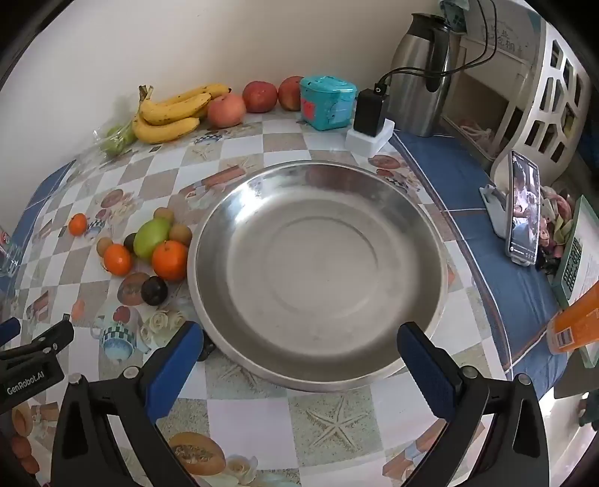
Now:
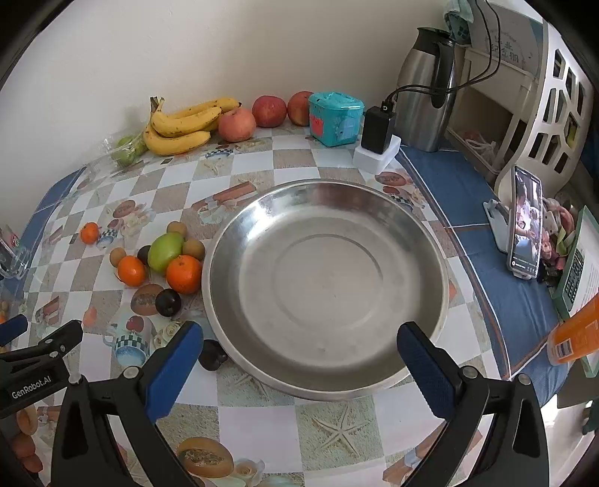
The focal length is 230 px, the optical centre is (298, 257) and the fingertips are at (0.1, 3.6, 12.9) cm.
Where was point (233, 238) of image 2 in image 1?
[220, 222]
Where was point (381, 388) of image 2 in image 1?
[379, 378]
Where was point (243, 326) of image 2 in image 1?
[232, 314]
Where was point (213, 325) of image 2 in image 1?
[200, 314]
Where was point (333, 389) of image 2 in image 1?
[327, 379]
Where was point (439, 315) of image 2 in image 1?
[438, 302]
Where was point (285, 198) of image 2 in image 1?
[275, 180]
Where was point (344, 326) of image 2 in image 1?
[339, 313]
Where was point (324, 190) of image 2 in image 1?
[315, 171]
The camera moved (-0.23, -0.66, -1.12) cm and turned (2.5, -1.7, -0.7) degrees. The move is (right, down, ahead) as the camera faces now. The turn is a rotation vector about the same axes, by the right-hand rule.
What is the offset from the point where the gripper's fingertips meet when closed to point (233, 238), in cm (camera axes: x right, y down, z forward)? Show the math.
In image 1: (220, 222)
Lens distortion: small
With the camera's turn undone = (220, 222) rotated by (-2.5, 1.7, 0.7) degrees = (228, 232)
Parallax in y = 232 - 238 = -6 px, too small to triangulate
Depth by eye ≈ 23.3 cm
Right of the camera ≈ -6.8 cm
Down from the camera ≈ -2.0 cm
From the fingertips = (right, down, depth) - fingertips = (-6.8, -2.0, 23.3) - (0.1, 3.6, 12.9) = (-6.9, -5.6, 10.4) cm
Between the fingers? no
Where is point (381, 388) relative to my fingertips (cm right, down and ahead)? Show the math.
In image 1: (379, 378)
Lens distortion: too large to triangulate
Depth by eye ≈ 14.1 cm
Right of the camera ≈ 6.1 cm
Down from the camera ≈ 9.6 cm
From the fingertips = (right, down, depth) - fingertips = (6.1, 9.6, 14.1) - (0.1, 3.6, 12.9) = (6.0, 6.0, 1.2) cm
Between the fingers? no
